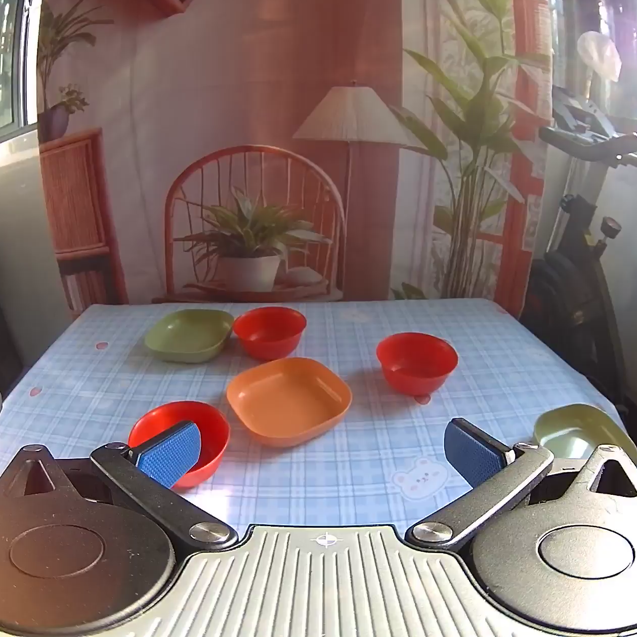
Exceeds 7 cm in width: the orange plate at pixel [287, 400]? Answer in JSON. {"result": true}
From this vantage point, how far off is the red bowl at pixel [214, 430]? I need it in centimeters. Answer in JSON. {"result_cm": 40.7}
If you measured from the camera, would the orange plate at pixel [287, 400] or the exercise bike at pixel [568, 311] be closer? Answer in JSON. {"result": "orange plate"}
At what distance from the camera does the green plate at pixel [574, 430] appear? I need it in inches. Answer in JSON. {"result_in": 16.6}
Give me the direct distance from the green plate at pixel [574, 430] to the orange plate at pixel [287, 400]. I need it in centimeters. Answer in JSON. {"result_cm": 40.0}
